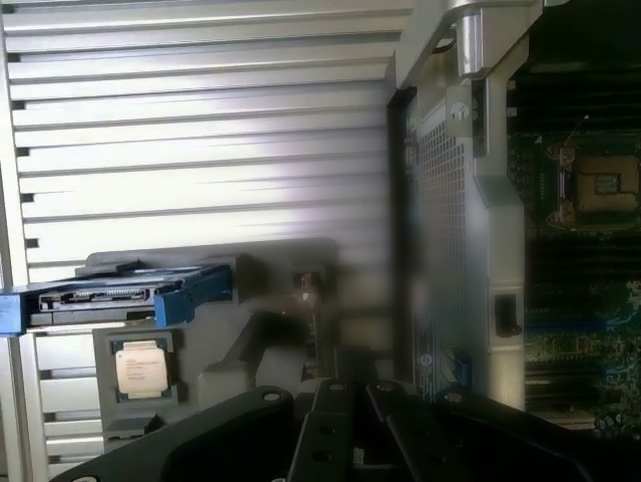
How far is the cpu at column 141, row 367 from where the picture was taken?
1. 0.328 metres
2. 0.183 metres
1.
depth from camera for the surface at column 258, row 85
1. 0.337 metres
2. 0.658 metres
1.
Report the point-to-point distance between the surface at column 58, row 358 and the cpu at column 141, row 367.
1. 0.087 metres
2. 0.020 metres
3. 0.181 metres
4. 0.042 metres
1.
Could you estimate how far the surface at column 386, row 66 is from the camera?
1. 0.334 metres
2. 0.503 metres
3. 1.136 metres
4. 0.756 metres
1.
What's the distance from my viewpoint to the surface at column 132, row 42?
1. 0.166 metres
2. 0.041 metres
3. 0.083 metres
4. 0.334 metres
4.
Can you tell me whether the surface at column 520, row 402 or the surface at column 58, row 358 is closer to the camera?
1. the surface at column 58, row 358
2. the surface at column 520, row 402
2.
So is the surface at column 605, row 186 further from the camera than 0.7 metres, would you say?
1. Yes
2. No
2.
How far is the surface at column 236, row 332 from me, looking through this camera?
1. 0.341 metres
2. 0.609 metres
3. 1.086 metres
1.
